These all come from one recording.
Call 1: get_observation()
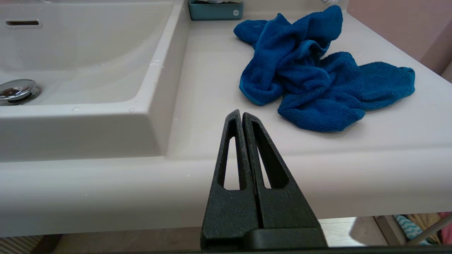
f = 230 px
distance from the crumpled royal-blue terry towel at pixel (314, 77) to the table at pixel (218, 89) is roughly 4.9 in
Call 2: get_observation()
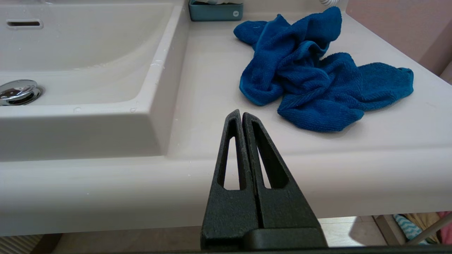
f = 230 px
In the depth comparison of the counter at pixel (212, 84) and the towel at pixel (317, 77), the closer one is the towel.
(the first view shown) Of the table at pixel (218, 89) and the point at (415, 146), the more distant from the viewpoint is the table at pixel (218, 89).
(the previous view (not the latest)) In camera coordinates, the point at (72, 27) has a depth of 17.3 in.
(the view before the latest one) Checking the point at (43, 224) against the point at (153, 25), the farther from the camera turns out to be the point at (153, 25).
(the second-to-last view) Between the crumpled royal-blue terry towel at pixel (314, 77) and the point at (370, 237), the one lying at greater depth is the point at (370, 237).
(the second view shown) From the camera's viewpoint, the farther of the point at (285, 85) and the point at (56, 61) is the point at (56, 61).
